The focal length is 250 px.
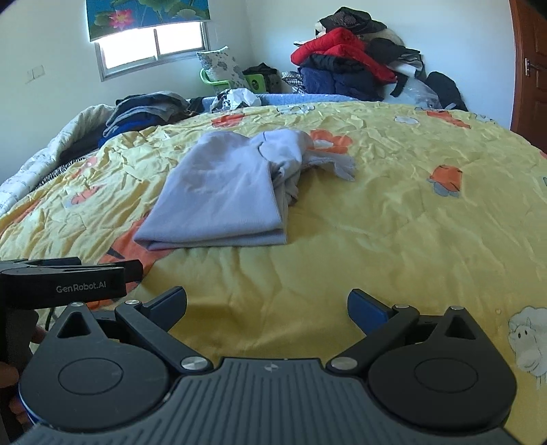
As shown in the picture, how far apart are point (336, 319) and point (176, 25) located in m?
2.643

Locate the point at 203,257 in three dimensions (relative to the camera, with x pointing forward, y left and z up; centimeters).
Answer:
(21.0, 5.6, -2.4)

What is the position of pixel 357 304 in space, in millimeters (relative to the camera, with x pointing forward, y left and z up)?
(118, -44, -38)

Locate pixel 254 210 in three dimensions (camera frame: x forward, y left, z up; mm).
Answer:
(214, 13, 15)

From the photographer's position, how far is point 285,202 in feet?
0.793

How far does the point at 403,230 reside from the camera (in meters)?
0.202

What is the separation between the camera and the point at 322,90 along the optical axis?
1.321 metres

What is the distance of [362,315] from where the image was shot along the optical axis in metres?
0.113

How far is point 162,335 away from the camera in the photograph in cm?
6.7

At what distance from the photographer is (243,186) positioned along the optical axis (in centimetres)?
25.6

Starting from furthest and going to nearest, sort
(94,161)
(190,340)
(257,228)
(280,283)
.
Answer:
(94,161), (257,228), (280,283), (190,340)

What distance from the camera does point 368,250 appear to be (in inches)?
7.47

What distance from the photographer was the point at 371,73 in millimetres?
1249

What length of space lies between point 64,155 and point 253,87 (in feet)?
6.113

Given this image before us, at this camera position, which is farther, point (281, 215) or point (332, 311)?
point (281, 215)

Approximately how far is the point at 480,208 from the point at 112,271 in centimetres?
34.1

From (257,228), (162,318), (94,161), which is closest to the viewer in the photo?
(162,318)

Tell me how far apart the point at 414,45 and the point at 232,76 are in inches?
60.81

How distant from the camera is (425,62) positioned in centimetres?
134.5

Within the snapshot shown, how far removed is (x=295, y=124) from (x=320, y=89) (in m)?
1.038

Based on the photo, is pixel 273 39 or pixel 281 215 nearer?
pixel 281 215

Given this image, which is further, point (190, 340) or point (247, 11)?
point (247, 11)

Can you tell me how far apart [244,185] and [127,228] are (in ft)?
0.479
